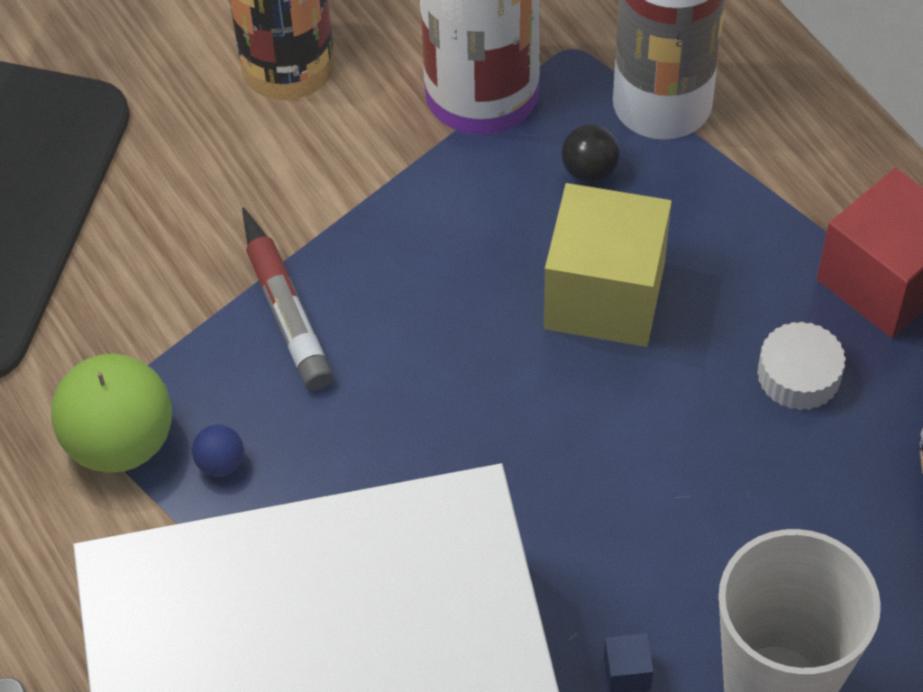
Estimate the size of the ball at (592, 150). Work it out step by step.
Physical size ≈ 3.3 cm
Edge pixels: (570, 173), (610, 133)
Size in the image = √((610 - 570)² + (173 - 133)²) = 57 px
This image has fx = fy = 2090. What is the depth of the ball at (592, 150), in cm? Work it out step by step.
Depth = focal length · physical size / size in the image = 2090 · 3.3 / 57 = 121.0 cm
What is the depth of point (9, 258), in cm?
119.9
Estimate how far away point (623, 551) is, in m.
1.097
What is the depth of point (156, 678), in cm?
96.8
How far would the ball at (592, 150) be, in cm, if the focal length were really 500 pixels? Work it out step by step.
Depth = focal length · physical size / size in the image = 500 · 3.3 / 57 = 28.9 cm
